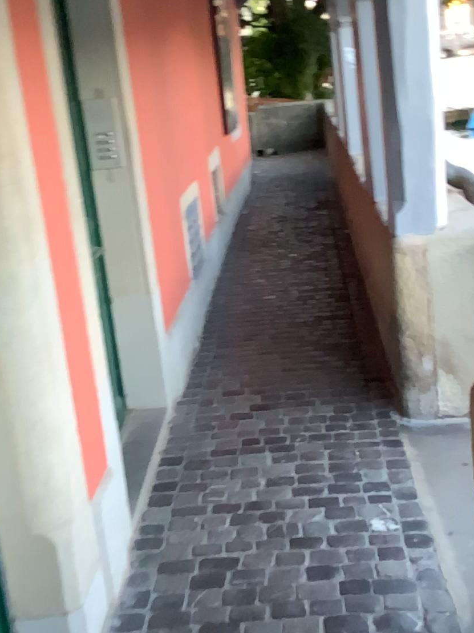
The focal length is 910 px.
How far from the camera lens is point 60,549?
7.54 ft

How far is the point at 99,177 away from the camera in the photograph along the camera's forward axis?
3.51 metres

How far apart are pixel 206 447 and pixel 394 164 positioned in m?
1.33

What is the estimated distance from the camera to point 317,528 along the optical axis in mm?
2895

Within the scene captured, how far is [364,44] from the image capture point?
3397mm

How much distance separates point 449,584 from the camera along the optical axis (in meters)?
2.53

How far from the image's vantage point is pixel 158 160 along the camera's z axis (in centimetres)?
418

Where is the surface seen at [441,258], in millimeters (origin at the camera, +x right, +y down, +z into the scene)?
(809, -228, 3572)

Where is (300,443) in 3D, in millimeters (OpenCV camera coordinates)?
(249, 497, 3568)

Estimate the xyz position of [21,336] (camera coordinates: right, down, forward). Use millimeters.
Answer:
(-517, 47, 2189)

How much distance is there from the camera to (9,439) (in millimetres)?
2214

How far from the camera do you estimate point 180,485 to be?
10.8 ft

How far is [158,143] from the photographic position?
418 centimetres
